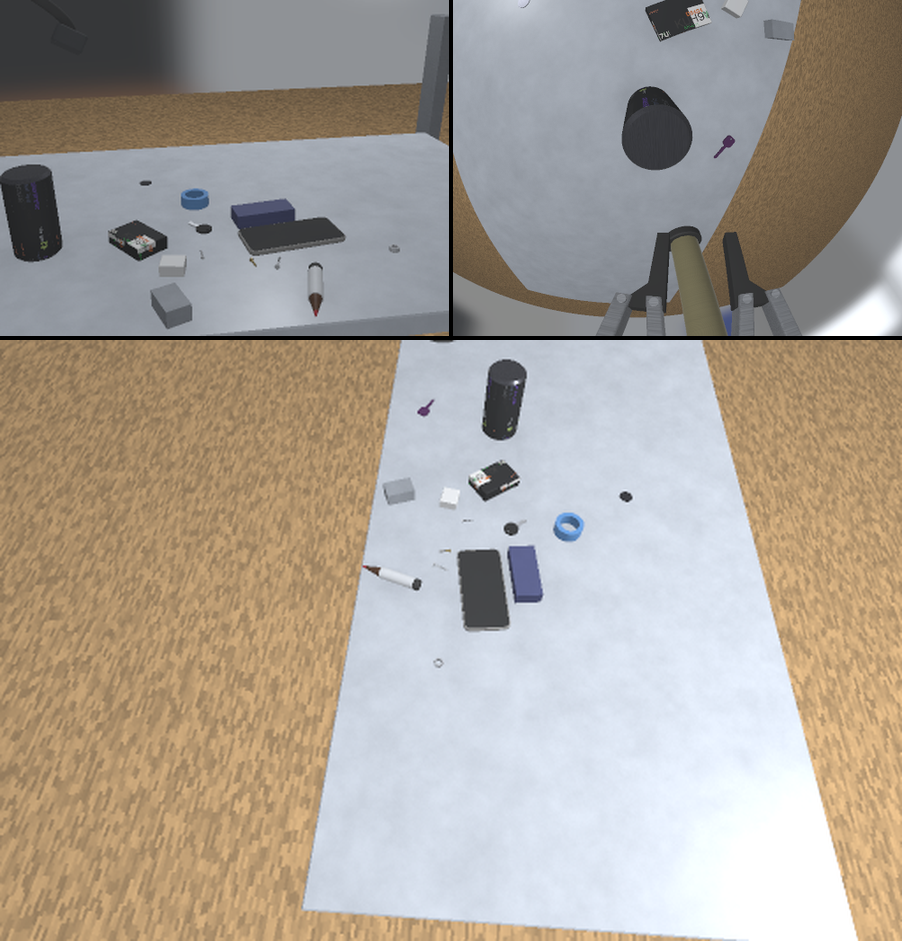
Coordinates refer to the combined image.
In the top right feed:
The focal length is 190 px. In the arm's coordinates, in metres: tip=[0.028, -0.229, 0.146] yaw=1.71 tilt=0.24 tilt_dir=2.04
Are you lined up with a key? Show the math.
Key: pixel (725, 144)
Going straight down, the gripper lands at: (671, 161)
Error right in the picture: about 0.118 m
Error up in the picture: about -0.048 m, ignoring height (the point only appears above the landing spot because of the viewpoint)
Picture right, in the arm's axes = (cos(yaw), sin(yaw)) = (cos(1.71), sin(1.71)) = (-0.139, 0.990)
Picture up, in the arm's axes = (-sin(yaw), cos(yaw)) = (-0.990, -0.139)
Move = error right * picture right + error up * picture up = 0.118 * (-0.139, 0.990) + (-0.048) * (-0.990, -0.139) = (0.031, 0.123) m
Target = tip + move = (0.028, -0.229) + (0.031, 0.123) = (0.059, -0.106) m
Distance to move = sqrt(0.031^2 + 0.123^2) = 0.127 m
Lined up (within 0.02 m)? 0.127 >= 0.02, so no
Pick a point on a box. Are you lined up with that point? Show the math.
Box: pixel (677, 15)
Going straight down, the gripper lands at: (671, 161)
Error right in the picture: about 0.028 m
Error up in the picture: about 0.155 m
Picture right, in the arm's axes = (cos(yaw), sin(yaw)) = (cos(1.71), sin(1.71)) = (-0.139, 0.990)
Picture up, in the arm's axes = (-sin(yaw), cos(yaw)) = (-0.990, -0.139)
Move = error right * picture right + error up * picture up = 0.028 * (-0.139, 0.990) + 0.155 * (-0.990, -0.139) = (-0.157, 0.006) m
Target = tip + move = (0.028, -0.229) + (-0.157, 0.006) = (-0.129, -0.223) m
Distance to move = sqrt((-0.157)^2 + 0.006^2) = 0.157 m
Lined up (within 0.02 m)? 0.157 >= 0.02, so no
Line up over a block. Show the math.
Block: pixel (735, 5)
Going straight down, the gripper lands at: (671, 161)
Error right in the picture: about 0.110 m
Error up in the picture: about 0.182 m
Picture right, in the arm's axes = (cos(yaw), sin(yaw)) = (cos(1.71), sin(1.71)) = (-0.139, 0.990)
Picture up, in the arm's axes = (-sin(yaw), cos(yaw)) = (-0.990, -0.139)
Move = error right * picture right + error up * picture up = 0.110 * (-0.139, 0.990) + 0.182 * (-0.990, -0.139) = (-0.195, 0.084) m
Target = tip + move = (0.028, -0.229) + (-0.195, 0.084) = (-0.167, -0.145) m
Distance to move = sqrt((-0.195)^2 + 0.084^2) = 0.212 m
Lined up before moving (within 0.02 m)? 0.212 >= 0.02, so no
